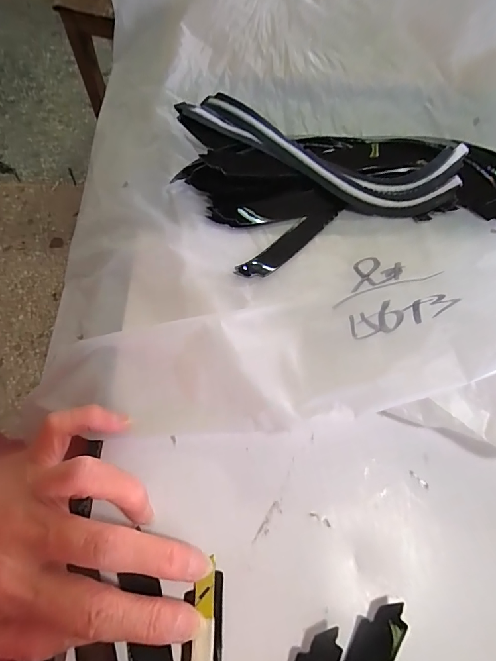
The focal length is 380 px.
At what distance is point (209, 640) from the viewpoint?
0.171 metres

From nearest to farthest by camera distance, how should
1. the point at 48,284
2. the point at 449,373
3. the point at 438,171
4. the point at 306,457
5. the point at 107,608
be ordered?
1. the point at 107,608
2. the point at 449,373
3. the point at 306,457
4. the point at 438,171
5. the point at 48,284

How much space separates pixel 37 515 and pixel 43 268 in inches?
46.27

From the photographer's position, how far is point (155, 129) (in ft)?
0.966

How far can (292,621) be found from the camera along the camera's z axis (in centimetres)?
17.8

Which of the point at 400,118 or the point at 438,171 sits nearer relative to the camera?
the point at 438,171

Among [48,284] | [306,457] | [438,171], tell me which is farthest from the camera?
[48,284]

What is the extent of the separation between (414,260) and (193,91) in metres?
0.229

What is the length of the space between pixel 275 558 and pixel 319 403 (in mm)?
79

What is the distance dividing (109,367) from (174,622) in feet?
0.431

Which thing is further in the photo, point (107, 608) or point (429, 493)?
point (429, 493)

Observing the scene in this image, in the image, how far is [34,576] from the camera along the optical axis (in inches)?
6.27

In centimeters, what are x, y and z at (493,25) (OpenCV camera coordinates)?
(20.7, -25.8, 32.0)

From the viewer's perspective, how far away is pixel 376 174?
0.921 ft

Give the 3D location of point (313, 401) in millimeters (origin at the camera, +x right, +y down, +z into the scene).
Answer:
(33, 36, 191)

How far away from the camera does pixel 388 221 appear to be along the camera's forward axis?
275mm

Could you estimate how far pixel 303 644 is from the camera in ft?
0.570

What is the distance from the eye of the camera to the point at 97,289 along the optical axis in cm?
25.7

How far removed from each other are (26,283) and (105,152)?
101.0 cm

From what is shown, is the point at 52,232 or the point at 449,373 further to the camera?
the point at 52,232

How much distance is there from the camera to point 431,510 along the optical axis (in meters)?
0.198

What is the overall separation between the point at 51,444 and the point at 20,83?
1959 millimetres

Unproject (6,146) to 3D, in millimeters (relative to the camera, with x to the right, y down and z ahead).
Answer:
(-930, -708, 1460)
